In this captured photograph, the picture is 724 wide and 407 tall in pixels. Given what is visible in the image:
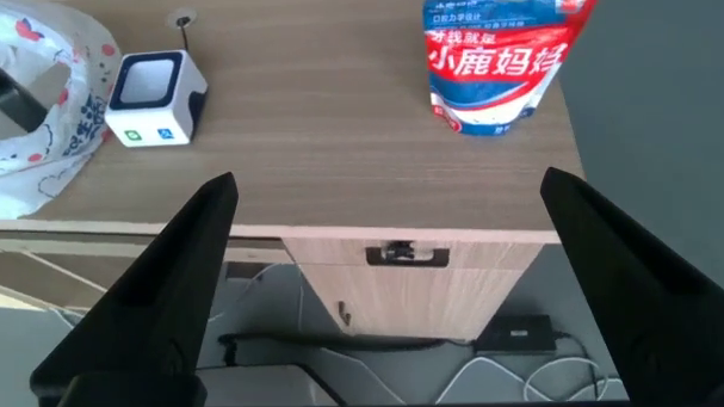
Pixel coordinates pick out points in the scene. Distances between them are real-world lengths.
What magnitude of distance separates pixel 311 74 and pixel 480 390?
86.5 cm

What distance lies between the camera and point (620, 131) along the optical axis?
1.35 m

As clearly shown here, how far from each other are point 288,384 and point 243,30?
0.68 m

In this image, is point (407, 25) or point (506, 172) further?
point (407, 25)

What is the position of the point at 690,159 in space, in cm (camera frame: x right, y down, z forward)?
(106.6, -14.4, 127.6)

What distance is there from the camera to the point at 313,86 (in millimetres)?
549

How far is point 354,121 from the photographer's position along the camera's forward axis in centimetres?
50.9

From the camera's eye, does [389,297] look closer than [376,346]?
Yes

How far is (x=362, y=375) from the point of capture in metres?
1.02

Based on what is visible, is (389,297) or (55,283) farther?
(55,283)

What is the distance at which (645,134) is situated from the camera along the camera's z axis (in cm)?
133.5

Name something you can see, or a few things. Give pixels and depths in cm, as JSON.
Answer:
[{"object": "pouch", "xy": [502, 63], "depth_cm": 39.9}]

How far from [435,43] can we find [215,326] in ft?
3.29

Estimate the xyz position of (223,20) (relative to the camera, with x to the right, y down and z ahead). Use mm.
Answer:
(-234, -309, 657)

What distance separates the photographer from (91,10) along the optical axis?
2.369 ft

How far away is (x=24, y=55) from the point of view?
536 mm

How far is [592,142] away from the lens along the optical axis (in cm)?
133.6

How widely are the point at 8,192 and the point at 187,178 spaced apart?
197 millimetres
